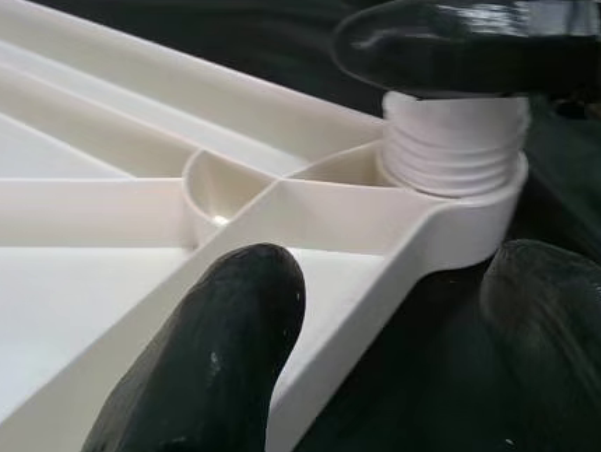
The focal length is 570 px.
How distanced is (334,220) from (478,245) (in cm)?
4.9

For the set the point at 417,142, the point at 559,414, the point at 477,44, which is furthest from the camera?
the point at 417,142

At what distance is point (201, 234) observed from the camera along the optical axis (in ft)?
0.572

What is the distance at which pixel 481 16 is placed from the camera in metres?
0.121

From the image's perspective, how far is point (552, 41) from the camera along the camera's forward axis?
12.1 centimetres

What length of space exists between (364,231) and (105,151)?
0.115 m

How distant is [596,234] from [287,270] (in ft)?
0.516

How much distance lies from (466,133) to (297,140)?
2.69 inches

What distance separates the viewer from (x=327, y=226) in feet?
0.580

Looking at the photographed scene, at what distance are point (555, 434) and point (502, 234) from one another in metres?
0.127

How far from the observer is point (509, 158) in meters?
0.172

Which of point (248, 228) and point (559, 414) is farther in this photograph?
point (248, 228)

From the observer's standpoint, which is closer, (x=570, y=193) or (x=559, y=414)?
(x=559, y=414)

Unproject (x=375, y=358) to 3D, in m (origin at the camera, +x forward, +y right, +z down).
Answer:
(0.168, 0.022, 0.040)

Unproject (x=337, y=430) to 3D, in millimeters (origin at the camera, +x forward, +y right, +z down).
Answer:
(147, 10, 53)

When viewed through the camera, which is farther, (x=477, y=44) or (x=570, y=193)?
(x=570, y=193)

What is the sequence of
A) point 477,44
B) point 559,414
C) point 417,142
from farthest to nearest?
point 417,142
point 477,44
point 559,414

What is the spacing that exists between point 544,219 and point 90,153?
0.180 metres

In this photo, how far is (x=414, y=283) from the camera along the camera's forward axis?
0.586ft

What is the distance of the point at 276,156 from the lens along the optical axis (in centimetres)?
21.3

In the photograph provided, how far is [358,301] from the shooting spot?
0.479 ft

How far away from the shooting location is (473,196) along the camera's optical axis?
0.173 meters

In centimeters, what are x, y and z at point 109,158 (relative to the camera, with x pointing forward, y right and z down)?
(23.0, -7.5, -2.6)
